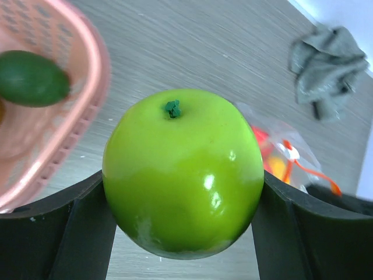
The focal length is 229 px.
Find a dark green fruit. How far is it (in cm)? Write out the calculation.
Pixel: (32, 78)
Endpoints: (35, 54), (35, 107)
Span in the image = 107 - 54 = 53 px
True span ~ 6.6 cm
Depth = focal length * true span / span in the image = 229 * 6.6 / 53 = 28.5 cm
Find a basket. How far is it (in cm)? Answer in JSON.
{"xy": [96, 64], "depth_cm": 19.6}
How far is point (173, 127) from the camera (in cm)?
9.1
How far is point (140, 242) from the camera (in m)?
0.10
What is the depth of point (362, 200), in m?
0.31
